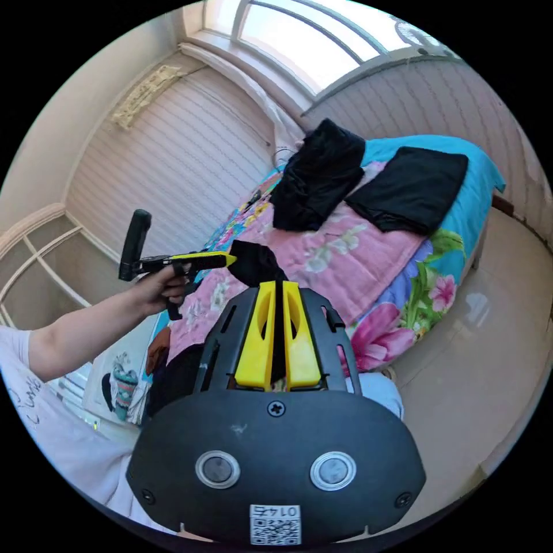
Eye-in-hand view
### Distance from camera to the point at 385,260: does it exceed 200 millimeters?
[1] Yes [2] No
[1]

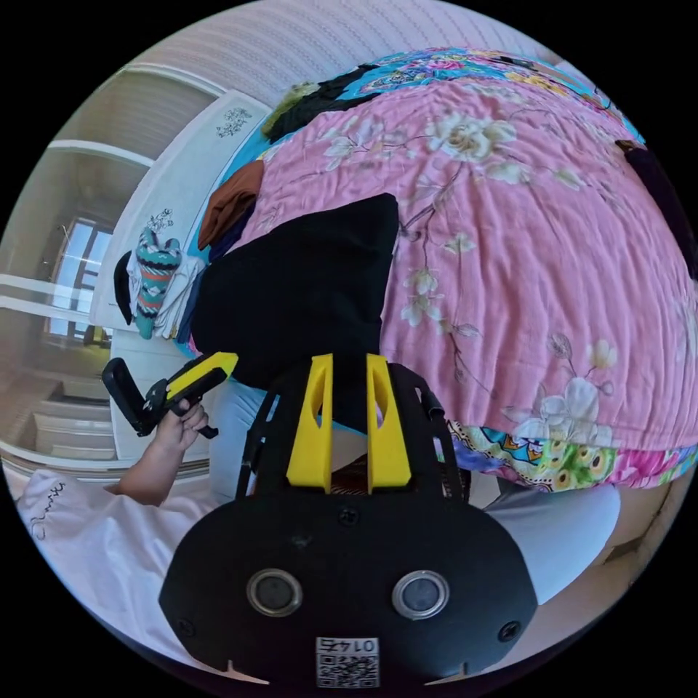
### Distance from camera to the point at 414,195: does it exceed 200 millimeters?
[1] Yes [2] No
[1]

